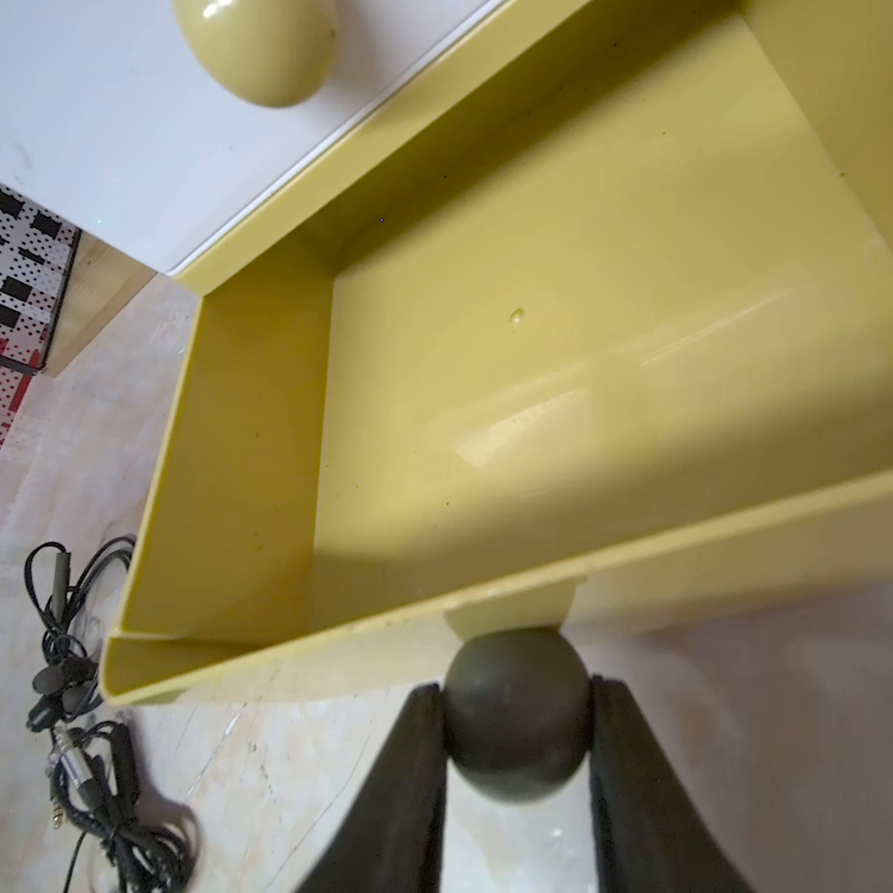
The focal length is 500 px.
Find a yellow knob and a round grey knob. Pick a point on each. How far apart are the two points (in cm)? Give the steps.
Yellow knob: pixel (263, 45), depth: about 9.4 cm
Round grey knob: pixel (516, 686), depth: about 8.6 cm
Difference in the image plane: about 11.9 cm
Depth difference = 9.4 - 8.6 = 0.8 cm
Total distance = sqrt(difference in the image plane^2 + depth difference^2) = sqrt(11.9^2 + 0.8^2) = 11.9 cm
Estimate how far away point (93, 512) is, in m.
0.325
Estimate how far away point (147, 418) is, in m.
0.327
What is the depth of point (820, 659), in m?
0.107
